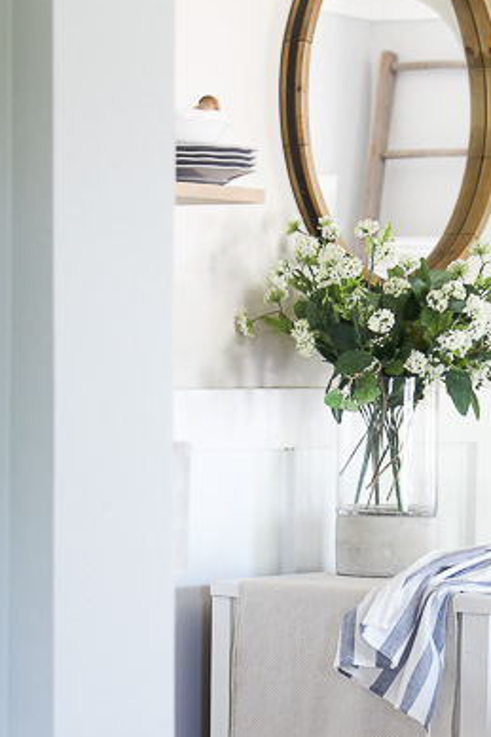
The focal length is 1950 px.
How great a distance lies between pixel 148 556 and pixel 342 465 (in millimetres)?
1523

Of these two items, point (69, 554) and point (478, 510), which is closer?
point (69, 554)

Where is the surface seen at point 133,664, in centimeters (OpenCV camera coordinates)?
(-9, 25, 165)

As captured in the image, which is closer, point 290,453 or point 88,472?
point 88,472

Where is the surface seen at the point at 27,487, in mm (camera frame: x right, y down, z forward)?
(-178, 98, 1601)

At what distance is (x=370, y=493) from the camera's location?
3.11 m

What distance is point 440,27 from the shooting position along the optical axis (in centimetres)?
346

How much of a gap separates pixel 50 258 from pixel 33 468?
17 cm

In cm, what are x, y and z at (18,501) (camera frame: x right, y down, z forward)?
(-19, 11, 161)

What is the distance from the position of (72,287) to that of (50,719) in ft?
1.15

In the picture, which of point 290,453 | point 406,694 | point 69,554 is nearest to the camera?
point 69,554

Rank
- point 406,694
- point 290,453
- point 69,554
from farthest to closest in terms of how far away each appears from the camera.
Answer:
point 290,453 > point 406,694 > point 69,554

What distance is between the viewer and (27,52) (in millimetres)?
1616

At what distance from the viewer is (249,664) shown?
297 cm

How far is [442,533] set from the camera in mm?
3473

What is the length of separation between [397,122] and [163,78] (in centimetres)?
178

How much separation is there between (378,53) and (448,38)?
157mm

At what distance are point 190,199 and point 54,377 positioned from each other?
1.28 m

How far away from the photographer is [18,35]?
1.62 metres

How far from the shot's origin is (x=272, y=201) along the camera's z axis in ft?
10.5

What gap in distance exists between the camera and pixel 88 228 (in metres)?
1.61

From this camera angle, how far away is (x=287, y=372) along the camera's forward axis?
3242mm

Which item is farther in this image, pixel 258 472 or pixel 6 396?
pixel 258 472
